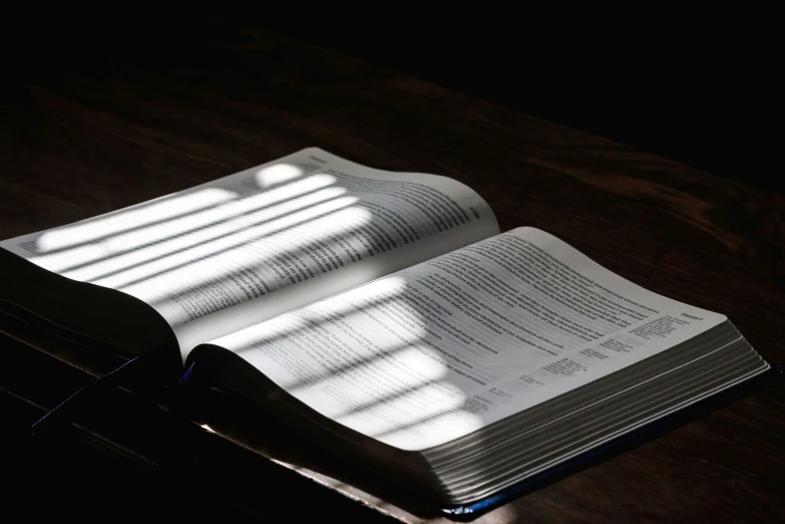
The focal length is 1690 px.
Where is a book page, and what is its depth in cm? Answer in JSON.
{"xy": [465, 340], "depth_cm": 77.2}
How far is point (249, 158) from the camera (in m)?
0.961
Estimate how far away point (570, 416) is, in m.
0.732
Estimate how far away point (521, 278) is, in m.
0.814
